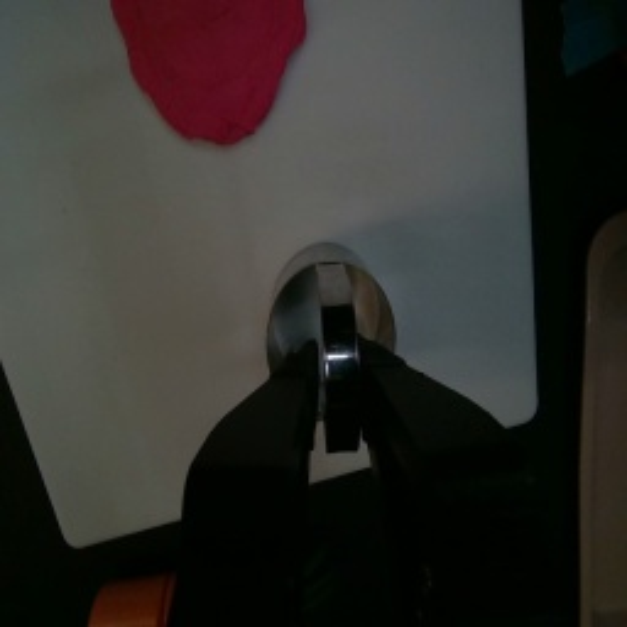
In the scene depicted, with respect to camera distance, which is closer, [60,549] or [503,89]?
[503,89]

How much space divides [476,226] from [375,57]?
78mm

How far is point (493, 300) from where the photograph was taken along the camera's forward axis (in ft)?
0.648

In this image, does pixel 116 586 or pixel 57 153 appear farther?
pixel 116 586

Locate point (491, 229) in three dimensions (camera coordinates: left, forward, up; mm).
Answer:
(-89, 190, 31)

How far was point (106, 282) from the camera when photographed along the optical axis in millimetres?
187

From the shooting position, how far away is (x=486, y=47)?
0.172m

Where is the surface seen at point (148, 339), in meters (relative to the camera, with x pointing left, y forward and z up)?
(0.084, 0.195, -0.010)

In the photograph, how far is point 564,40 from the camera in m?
0.173

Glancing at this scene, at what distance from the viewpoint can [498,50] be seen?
17.3 cm

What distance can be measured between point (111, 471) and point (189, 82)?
159mm

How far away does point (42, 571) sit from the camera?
0.224 metres

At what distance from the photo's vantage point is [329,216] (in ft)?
0.609

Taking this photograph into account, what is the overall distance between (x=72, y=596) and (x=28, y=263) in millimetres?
153

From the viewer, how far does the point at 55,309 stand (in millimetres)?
189

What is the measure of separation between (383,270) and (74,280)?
15.2 centimetres

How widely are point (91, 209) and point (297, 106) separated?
103 millimetres

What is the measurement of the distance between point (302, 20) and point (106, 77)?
88 mm

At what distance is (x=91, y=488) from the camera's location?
8.33 inches

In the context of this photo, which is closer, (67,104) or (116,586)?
(67,104)

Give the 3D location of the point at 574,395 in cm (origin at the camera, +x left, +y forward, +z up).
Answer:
(-14.3, 20.9, -3.4)
